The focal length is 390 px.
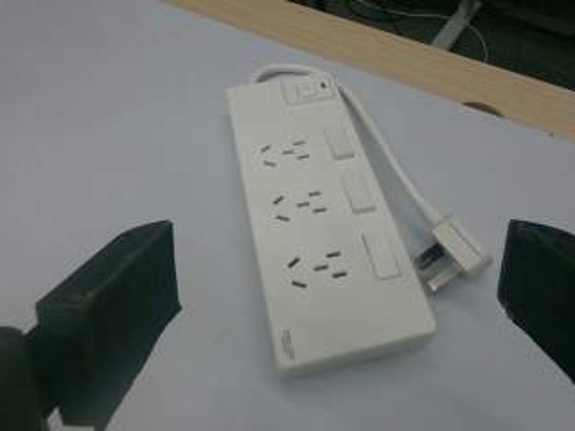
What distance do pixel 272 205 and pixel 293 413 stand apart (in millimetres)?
118

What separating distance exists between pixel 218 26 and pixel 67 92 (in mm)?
156

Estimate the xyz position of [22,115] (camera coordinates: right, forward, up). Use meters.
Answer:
(-0.223, 0.334, 0.084)

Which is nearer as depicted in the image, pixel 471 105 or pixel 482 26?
pixel 471 105

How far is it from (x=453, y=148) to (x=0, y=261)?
325mm

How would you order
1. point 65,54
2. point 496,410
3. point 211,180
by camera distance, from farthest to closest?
point 65,54 → point 211,180 → point 496,410

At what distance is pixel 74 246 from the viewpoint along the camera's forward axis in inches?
10.30

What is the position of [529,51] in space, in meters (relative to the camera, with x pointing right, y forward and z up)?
(0.933, 1.463, 0.635)

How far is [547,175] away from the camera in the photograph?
0.911 feet

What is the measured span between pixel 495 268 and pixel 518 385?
69mm

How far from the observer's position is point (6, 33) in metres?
0.401

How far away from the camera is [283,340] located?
0.199 metres

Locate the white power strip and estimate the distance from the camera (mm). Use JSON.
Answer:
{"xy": [326, 234], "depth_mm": 231}

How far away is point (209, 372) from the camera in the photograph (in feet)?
0.705

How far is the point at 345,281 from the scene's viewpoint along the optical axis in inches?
8.43

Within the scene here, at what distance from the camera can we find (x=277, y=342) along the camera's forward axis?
0.651ft

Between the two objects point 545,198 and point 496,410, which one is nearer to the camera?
point 496,410

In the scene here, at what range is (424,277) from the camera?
0.239m
